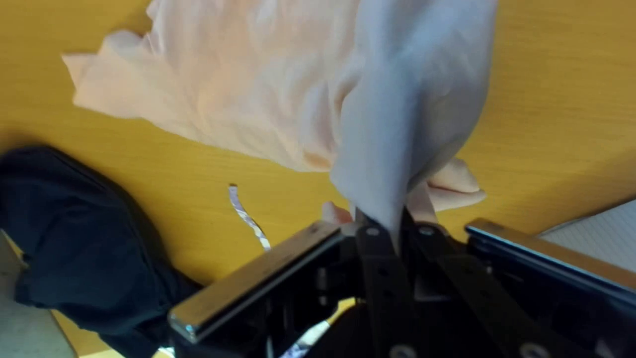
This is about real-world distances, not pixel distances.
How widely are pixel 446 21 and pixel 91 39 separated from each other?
30.1cm

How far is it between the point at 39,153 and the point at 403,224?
40.1cm

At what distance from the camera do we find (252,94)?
1.043 feet

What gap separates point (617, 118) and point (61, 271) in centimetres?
58.6

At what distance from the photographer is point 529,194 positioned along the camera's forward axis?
38.3cm

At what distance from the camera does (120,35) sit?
306mm

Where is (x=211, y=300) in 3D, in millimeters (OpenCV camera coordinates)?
(-27, 31, 93)

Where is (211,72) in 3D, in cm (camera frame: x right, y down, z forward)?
(-9.4, -9.5, 32.0)

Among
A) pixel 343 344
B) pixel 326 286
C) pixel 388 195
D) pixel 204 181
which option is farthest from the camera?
pixel 204 181

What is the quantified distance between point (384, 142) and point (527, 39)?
0.218 m

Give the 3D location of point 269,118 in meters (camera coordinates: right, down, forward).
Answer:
(-0.043, -0.054, 0.321)

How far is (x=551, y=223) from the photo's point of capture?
1.333 ft

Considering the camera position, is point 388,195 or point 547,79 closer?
point 388,195

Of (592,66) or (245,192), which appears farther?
(245,192)

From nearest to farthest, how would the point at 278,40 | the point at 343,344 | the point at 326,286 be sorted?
the point at 343,344, the point at 326,286, the point at 278,40

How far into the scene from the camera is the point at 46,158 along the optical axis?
0.380m

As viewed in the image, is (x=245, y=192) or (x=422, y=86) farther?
(x=245, y=192)

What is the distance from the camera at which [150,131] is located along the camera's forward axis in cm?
36.3

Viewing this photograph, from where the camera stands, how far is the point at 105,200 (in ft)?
1.333

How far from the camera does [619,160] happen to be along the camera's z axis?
0.351 meters

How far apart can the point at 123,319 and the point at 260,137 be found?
274mm

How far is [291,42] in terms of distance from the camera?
0.955ft

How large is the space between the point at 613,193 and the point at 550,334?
39.7 cm
